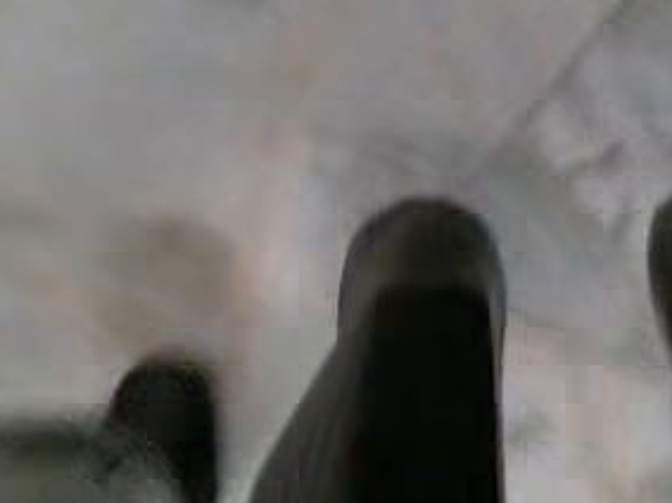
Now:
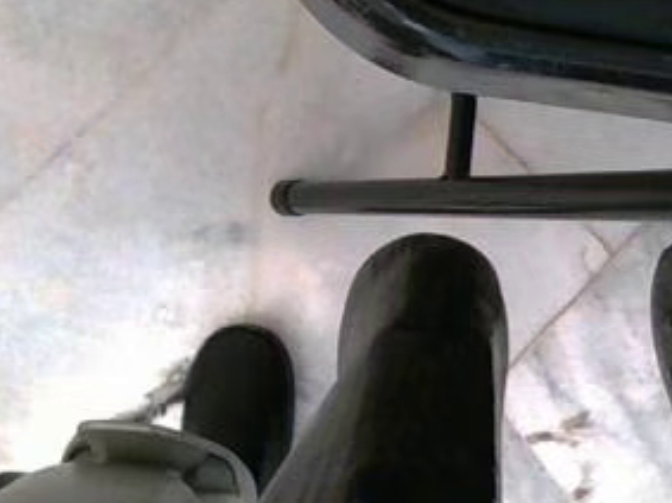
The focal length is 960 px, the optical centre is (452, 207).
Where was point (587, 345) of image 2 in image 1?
[615, 80]
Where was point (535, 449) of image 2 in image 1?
[571, 184]
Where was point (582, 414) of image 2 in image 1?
[616, 145]
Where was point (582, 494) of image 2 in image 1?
[622, 227]
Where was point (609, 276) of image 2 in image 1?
[630, 10]
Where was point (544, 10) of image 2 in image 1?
out of view
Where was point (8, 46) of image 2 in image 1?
out of view
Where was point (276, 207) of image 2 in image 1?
out of view
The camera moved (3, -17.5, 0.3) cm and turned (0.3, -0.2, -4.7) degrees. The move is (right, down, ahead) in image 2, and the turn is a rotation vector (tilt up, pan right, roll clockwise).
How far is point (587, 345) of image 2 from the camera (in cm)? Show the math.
Match in image 1: (615, 80)
Lens distortion: small
Without the rotation = (615, 80) rotated by (-0.3, 0.2, 4.7) degrees = (628, 99)
Shift in y = 99 - 345 = -246 px
Pixels from centre = 99 - 207 = -108 px
Depth = (focal length * move down - pixels from centre * move ahead) / shift = (960 * (-17.5) - (-108) * 0.3) / (-246) = (-16800 - (-32.4)) / (-246) = -16767.6 / (-246) = 68.2 cm
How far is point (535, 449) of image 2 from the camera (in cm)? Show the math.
Match in image 1: (571, 184)
Lens distortion: small
Without the rotation = (571, 184) rotated by (-0.3, 0.2, 4.7) degrees = (576, 199)
Shift in y = 199 - 449 = -250 px
Pixels from centre = 199 - 207 = -8 px
Depth = (focal length * move down - pixels from centre * move ahead) / shift = (960 * (-17.5) - (-8) * 0.3) / (-250) = (-16800 - (-2.4)) / (-250) = -16797.6 / (-250) = 67.2 cm
